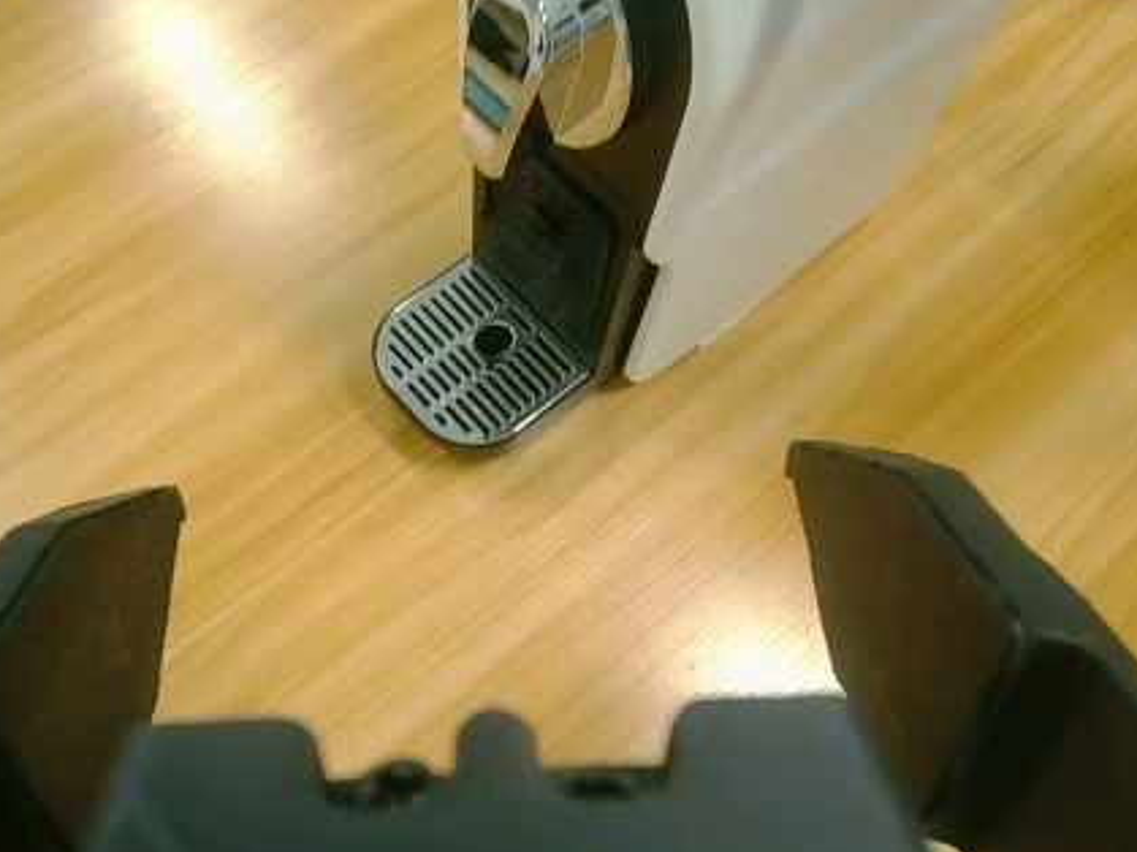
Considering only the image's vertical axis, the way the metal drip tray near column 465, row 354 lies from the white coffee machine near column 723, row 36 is down.
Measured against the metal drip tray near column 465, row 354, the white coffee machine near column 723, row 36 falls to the right in the image.
